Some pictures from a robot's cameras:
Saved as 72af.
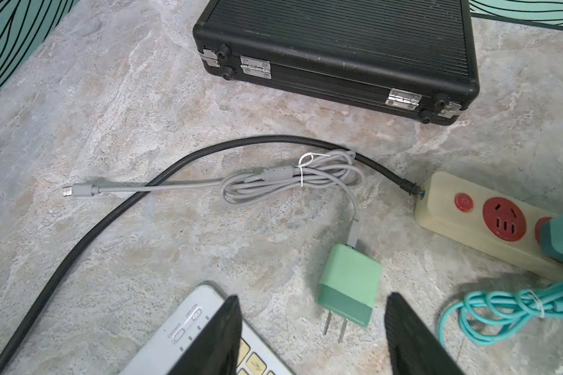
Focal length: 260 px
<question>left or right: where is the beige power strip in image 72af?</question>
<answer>right</answer>
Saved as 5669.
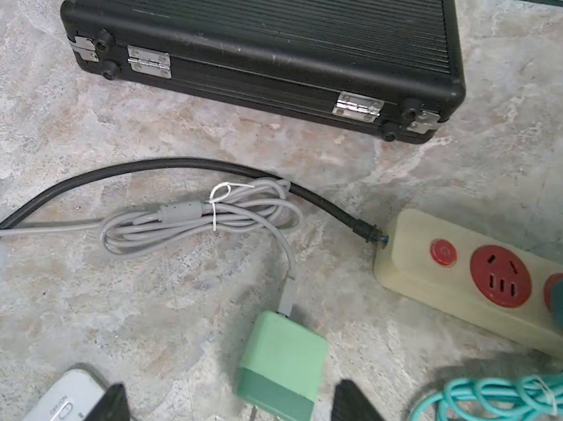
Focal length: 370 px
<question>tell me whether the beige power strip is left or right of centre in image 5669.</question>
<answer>right</answer>
